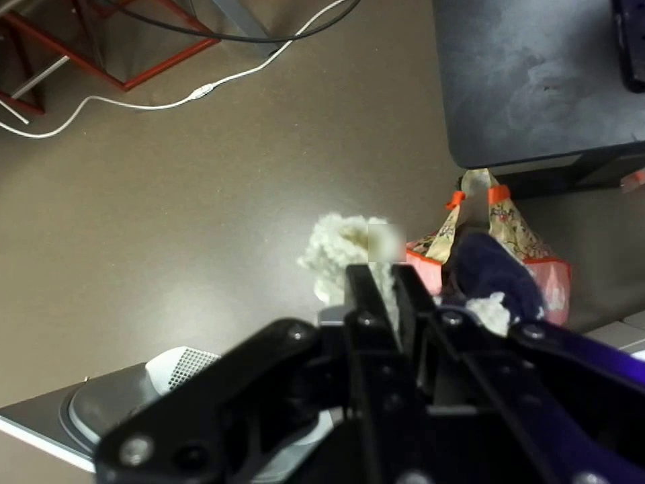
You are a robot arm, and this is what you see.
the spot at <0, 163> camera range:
1.95 metres.
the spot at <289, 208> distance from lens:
1.61 metres.
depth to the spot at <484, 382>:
0.10 metres.
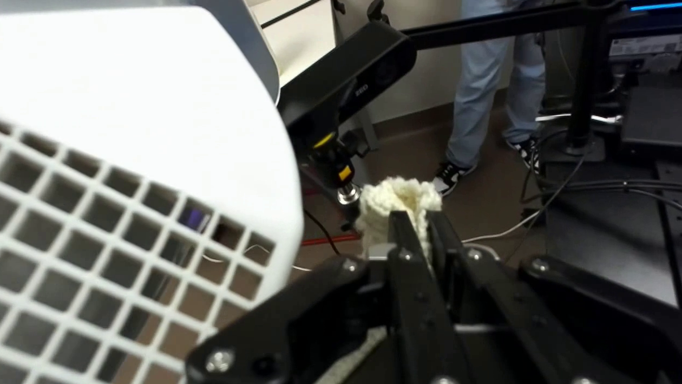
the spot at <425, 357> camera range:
0.08 metres.
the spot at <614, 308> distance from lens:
0.10 metres.
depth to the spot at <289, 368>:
0.09 metres.
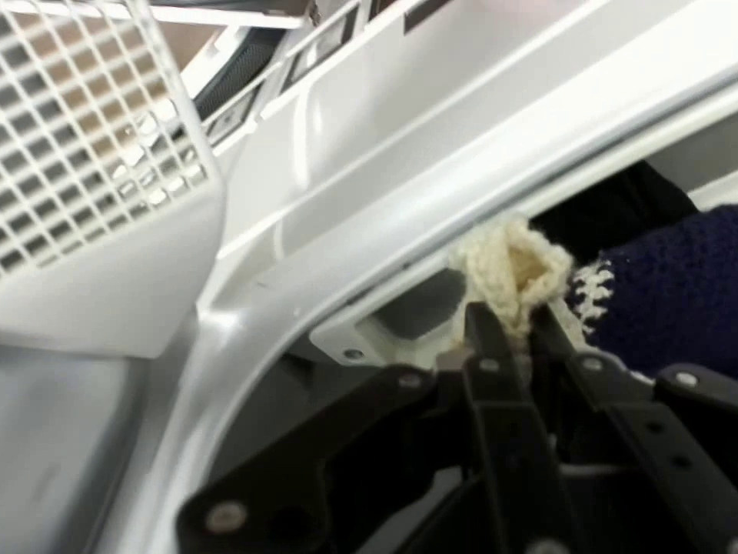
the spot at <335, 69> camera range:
0.62 metres.
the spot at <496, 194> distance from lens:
0.30 metres.
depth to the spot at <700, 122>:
0.26 metres.
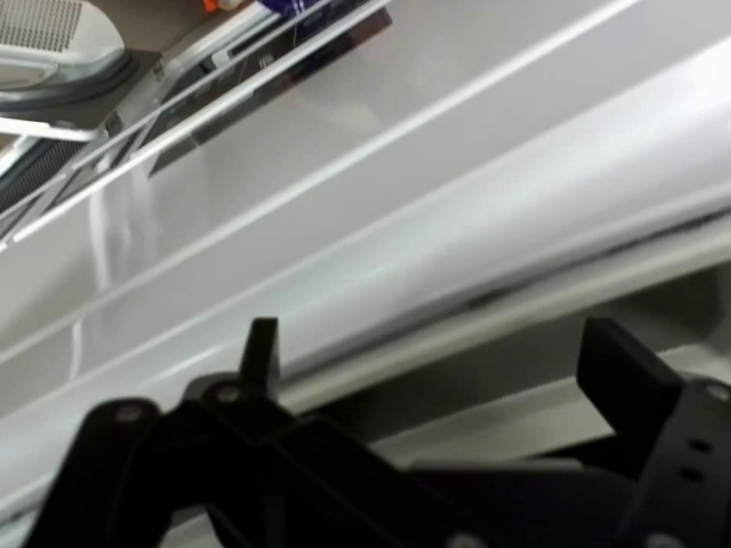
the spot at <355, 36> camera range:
0.43 metres.
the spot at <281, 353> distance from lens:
0.20 metres.
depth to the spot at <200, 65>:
1.09 metres.
